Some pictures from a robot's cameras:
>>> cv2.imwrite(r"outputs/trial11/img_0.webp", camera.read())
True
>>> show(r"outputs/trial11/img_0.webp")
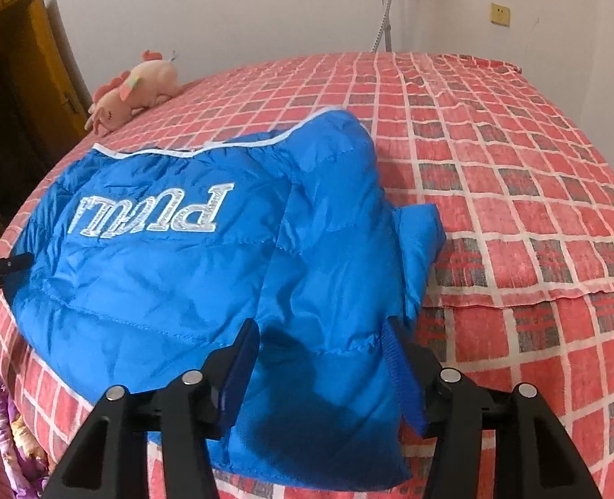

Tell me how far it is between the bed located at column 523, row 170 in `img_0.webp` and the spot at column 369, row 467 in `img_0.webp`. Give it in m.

0.319

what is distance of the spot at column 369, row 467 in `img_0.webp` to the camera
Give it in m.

0.088

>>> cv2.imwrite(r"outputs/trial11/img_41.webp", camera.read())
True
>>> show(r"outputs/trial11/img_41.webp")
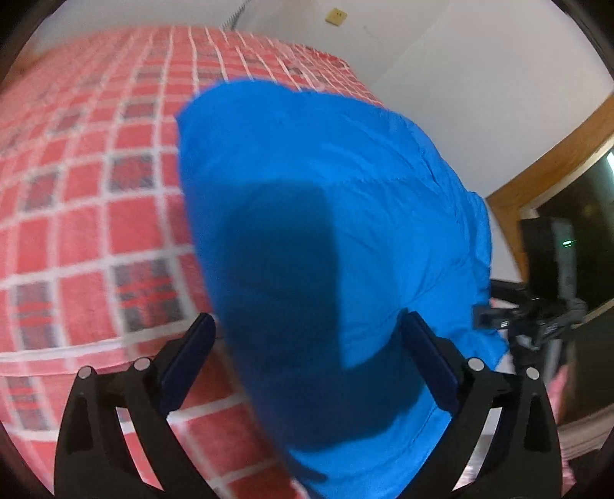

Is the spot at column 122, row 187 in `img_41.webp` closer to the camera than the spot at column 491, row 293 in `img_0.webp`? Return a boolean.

True

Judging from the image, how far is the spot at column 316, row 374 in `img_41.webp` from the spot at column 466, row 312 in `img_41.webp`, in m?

0.127

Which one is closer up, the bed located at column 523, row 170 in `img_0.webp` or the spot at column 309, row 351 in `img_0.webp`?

spot at column 309, row 351 in `img_0.webp`

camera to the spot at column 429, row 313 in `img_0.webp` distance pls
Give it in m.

0.166

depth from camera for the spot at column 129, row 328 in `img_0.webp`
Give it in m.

0.140

